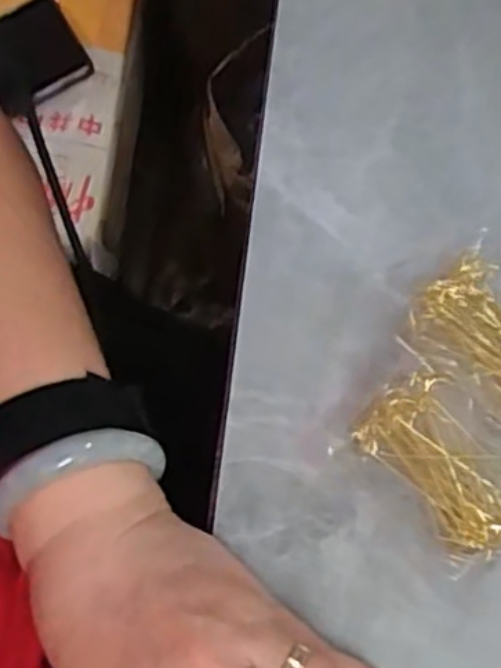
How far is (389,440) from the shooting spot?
0.295 metres

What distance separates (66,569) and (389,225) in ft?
0.612

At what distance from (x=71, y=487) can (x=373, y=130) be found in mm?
194

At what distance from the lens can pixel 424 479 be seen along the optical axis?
0.957 ft

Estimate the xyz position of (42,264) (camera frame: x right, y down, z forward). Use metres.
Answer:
(-0.082, -0.027, 0.332)

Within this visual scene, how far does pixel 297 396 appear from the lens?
32.2 cm

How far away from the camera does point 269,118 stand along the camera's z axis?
354 mm

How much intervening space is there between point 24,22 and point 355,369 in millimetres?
505

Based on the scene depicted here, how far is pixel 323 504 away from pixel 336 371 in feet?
0.174

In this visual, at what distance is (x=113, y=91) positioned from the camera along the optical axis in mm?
677

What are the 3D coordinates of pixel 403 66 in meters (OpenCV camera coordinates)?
(0.069, -0.118, 0.360)

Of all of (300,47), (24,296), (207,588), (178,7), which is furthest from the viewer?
(178,7)

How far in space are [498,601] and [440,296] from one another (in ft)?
0.397

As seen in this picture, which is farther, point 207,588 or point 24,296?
point 24,296

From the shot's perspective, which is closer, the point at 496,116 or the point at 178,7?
the point at 496,116

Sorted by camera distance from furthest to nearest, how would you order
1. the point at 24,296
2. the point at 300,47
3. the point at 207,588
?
1. the point at 300,47
2. the point at 24,296
3. the point at 207,588

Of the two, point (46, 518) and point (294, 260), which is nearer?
point (46, 518)

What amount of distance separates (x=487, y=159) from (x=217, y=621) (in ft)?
0.722

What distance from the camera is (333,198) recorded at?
1.133 feet

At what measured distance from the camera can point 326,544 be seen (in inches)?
12.12

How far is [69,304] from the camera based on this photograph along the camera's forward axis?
1.096ft

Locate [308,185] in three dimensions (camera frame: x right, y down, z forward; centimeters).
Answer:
(2.5, -6.3, 34.7)

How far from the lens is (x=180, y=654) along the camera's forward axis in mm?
256
